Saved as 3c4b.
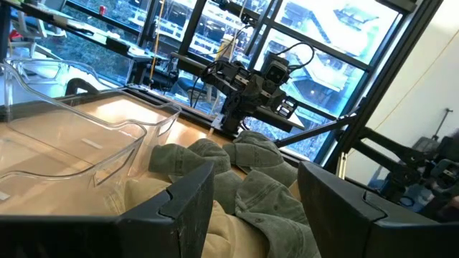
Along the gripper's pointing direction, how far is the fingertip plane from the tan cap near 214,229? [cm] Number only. 11.0
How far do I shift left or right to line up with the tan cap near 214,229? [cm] left 2.9
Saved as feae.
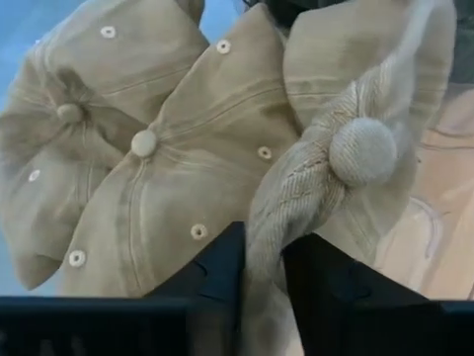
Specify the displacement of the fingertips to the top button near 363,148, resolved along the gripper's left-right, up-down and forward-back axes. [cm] right 2.5; up 3.4; back 1.0
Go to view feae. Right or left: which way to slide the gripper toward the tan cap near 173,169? left
